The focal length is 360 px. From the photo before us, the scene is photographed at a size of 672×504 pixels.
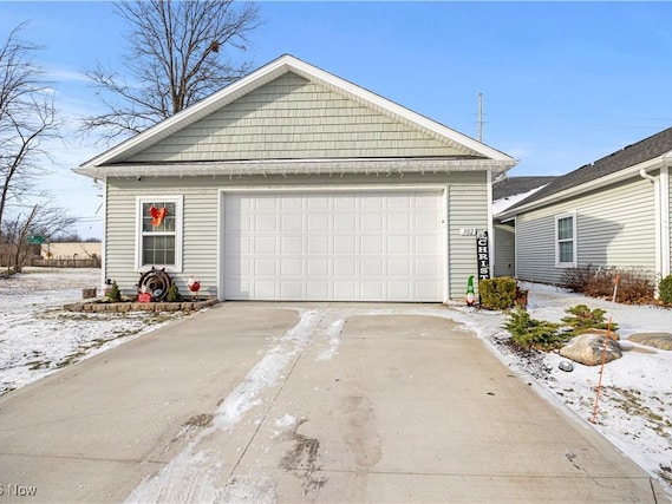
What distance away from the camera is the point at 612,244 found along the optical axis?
31.5 feet

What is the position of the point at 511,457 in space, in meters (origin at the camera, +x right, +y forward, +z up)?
(1.19, 2.43, -1.39)

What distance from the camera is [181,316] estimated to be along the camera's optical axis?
6.99m

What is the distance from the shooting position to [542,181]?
2365 cm

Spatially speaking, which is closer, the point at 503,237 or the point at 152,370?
the point at 152,370

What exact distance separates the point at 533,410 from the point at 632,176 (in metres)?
8.65

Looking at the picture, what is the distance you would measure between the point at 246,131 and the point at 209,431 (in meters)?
7.46

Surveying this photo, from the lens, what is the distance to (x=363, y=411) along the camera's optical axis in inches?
122

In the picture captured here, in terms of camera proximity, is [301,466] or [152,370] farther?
[152,370]

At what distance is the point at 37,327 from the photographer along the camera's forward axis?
6193mm

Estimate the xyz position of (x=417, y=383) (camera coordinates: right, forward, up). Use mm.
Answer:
(830, 3683, -1333)

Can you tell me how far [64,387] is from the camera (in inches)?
150

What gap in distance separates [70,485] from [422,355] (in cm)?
349

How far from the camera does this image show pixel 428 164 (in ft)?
25.4

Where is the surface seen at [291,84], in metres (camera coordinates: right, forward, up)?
(-1.08, 8.89, 4.07)

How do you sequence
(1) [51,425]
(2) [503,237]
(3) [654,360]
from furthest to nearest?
1. (2) [503,237]
2. (3) [654,360]
3. (1) [51,425]

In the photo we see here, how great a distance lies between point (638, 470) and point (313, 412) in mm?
2277

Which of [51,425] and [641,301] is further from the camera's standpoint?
[641,301]

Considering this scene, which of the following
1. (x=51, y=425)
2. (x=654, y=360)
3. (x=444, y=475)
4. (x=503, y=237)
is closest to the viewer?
(x=444, y=475)

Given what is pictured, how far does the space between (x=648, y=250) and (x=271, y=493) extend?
10.0 m

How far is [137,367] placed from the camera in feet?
14.1

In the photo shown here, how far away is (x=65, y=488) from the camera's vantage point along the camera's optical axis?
2245 mm

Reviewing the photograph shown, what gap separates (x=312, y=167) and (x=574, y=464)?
6.90 meters
